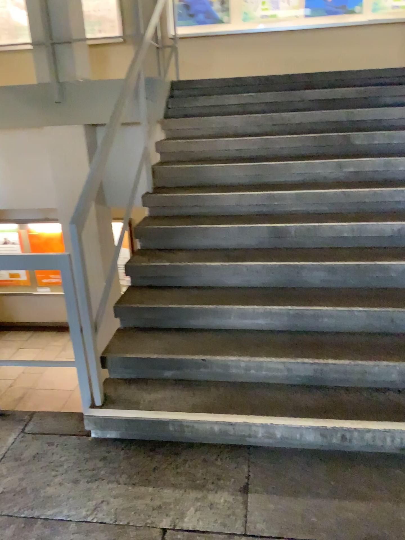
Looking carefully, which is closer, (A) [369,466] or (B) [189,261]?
(A) [369,466]

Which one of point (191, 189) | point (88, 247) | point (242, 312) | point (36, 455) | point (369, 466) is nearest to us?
point (369, 466)

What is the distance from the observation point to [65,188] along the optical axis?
437 centimetres

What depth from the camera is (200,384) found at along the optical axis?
7.85ft

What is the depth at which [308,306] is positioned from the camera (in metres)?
2.53

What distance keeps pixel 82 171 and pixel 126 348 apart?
2.24 meters

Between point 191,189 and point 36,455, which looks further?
point 191,189

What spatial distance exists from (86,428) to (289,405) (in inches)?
39.7

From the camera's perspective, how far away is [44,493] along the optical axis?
1.95 meters

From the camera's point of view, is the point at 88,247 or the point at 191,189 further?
the point at 88,247

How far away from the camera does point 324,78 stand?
162 inches

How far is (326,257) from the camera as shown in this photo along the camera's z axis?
111 inches

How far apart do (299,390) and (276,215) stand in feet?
4.22

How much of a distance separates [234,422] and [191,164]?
2.07 meters

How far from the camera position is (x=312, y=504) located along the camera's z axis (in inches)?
72.0

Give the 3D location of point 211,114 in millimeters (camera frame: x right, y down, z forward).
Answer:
(82, -1316, 3936)

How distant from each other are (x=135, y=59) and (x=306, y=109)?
1.53 metres

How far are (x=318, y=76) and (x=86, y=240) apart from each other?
2.62 m

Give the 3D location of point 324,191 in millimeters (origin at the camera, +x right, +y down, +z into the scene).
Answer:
(883, -517, 3219)

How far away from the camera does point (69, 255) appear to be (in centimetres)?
204

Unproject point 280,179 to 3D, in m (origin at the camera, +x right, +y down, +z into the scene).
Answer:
(0.59, -0.63, 3.33)

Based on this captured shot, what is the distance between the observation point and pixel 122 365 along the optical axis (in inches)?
96.3

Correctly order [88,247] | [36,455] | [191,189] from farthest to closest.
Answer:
[88,247] → [191,189] → [36,455]
